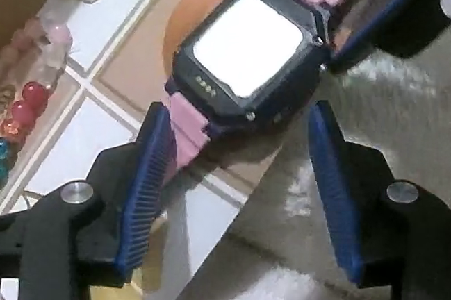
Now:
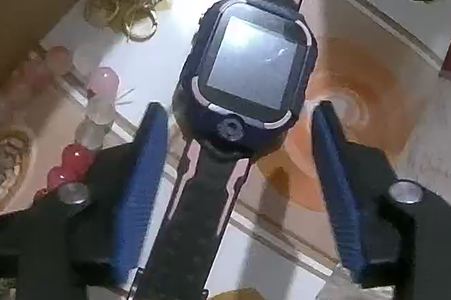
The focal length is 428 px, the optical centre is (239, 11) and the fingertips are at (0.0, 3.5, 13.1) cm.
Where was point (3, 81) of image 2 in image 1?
out of view
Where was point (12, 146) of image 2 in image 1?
[5, 96]
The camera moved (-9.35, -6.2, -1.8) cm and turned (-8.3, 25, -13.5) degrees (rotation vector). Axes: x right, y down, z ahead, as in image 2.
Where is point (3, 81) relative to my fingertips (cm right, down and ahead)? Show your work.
Same point in image 1: out of view, so can't triangulate
Depth: about 13.5 cm
Right of the camera: about -8.5 cm
Down from the camera: about 2.5 cm
Offset = (right, down, depth) - fingertips = (-8.5, 2.5, 13.5) - (0.0, 3.5, 13.1) = (-8.5, -1.0, 0.4) cm
Would closing now pinch that exact spot? no
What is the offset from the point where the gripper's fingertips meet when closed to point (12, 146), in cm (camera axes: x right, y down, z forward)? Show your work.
Same point in image 1: (5, 96)
Lens distortion: too large to triangulate
Depth: about 12.7 cm
Right of the camera: about -7.9 cm
Down from the camera: about 4.7 cm
Offset = (right, down, depth) - fingertips = (-7.9, 4.7, 12.7) - (0.0, 3.5, 13.1) = (-7.9, 1.2, -0.4) cm
Would closing now pinch that exact spot? no
